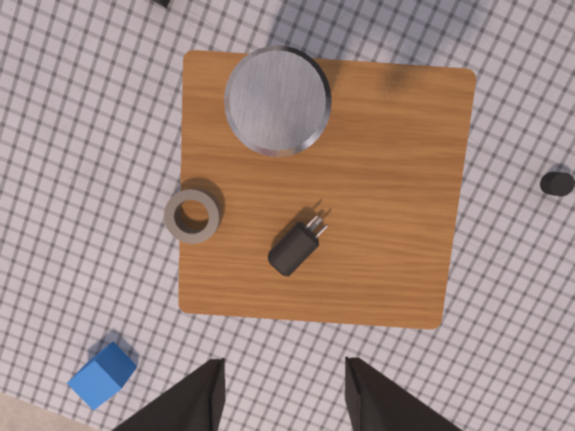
The cap located at (557, 183) has a depth from the camera of 338 mm.
Ranking the plug located at (295, 247) and the can located at (278, 101) by depth, the farther comes out as the plug.
As the crow flies, the cap located at (557, 183) to the plug located at (295, 247) is 244 mm.
The distance of the cube located at (102, 375) from the can located at (278, 101) is about 302 mm.
